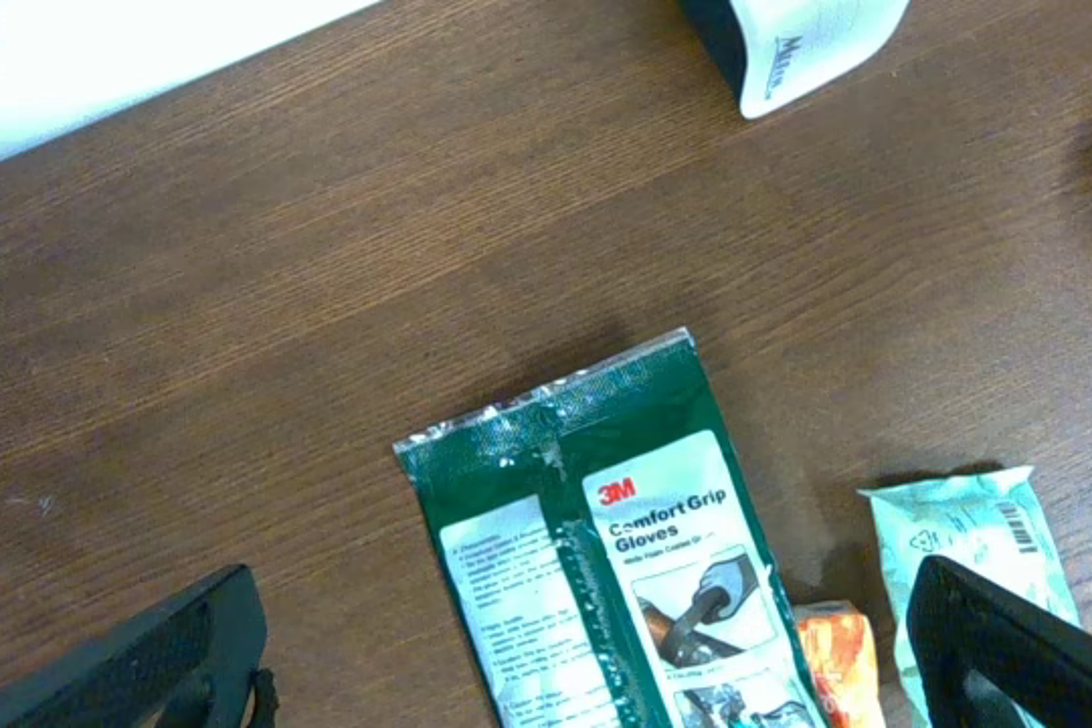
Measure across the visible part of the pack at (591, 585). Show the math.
True size ≈ 13.2 cm
Edges: (468, 631), (759, 524)
Size in the image = √((759 − 468)² + (631 − 524)²) = 310 px
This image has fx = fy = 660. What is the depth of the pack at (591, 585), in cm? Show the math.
Depth = focal length × true size / size in the image = 660 × 13.2 / 310 = 28.1 cm
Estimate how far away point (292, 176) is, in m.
0.325
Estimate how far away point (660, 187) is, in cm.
32.4
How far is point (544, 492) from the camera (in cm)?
28.2
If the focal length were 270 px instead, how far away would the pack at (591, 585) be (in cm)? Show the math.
Depth = focal length × true size / size in the image = 270 × 13.2 / 310 = 11.5 cm
